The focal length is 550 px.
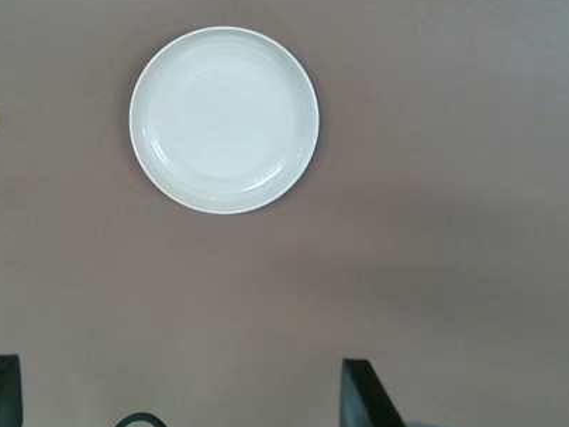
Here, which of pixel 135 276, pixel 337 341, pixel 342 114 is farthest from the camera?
pixel 337 341

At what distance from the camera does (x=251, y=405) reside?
2.339 ft

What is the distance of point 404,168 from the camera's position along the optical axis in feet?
2.036

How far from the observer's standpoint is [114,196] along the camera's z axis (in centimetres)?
60.8

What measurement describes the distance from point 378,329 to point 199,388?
0.236 metres

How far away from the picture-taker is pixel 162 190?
611 millimetres

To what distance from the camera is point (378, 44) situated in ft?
1.882

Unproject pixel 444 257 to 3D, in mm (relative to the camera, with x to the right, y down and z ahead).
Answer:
(182, 49, 659)

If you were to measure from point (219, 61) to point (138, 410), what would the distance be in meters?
0.456

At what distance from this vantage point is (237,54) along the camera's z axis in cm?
55.8

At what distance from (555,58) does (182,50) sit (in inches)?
15.41

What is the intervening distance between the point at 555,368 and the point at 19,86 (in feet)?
2.352

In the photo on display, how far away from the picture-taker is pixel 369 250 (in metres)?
0.650

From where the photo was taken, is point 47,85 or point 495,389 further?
point 495,389

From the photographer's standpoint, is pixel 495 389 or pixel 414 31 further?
pixel 495 389

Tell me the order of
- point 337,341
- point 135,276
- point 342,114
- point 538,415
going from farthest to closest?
point 538,415 > point 337,341 > point 135,276 > point 342,114

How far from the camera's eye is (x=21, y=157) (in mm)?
585

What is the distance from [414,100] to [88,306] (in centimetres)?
44.9

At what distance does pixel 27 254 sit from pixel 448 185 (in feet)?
1.623

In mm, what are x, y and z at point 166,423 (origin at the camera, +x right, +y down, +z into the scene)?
(-154, 272, 715)

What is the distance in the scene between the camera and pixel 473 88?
1.960 ft

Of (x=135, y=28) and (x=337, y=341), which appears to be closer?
(x=135, y=28)

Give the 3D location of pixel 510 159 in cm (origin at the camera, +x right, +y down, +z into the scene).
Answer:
(24.7, -6.0, 62.7)
